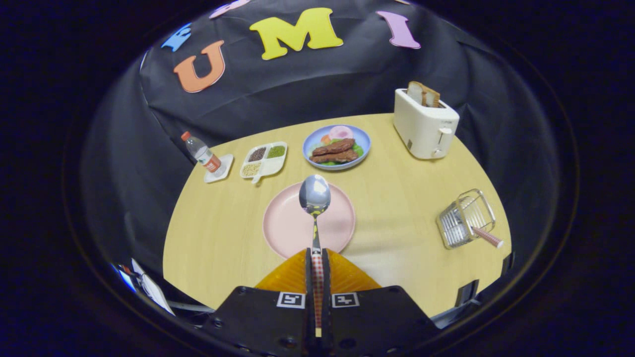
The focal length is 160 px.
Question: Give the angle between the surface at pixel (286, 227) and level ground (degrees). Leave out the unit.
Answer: 8

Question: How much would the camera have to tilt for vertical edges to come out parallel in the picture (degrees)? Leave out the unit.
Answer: 50

